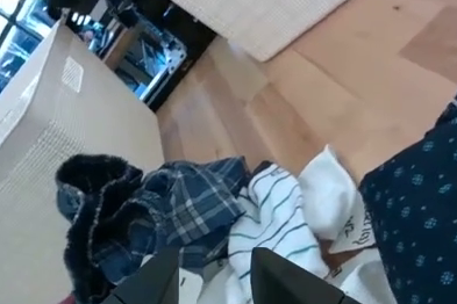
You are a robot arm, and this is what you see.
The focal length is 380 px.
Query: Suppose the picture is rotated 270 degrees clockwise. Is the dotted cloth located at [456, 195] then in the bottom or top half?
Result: top
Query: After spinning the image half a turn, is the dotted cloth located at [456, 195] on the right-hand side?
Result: no
